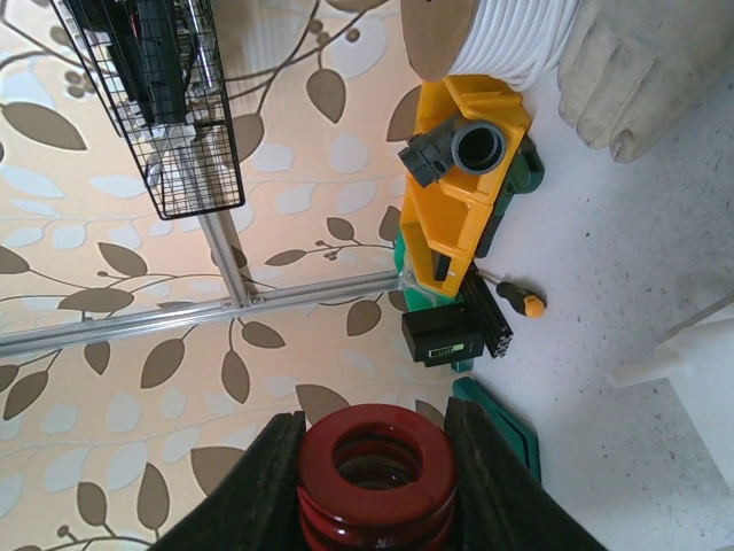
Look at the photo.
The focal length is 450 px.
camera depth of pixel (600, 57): 347 mm
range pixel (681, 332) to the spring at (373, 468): 333 mm
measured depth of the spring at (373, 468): 92 mm
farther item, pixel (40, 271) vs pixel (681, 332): Pixel (40, 271)
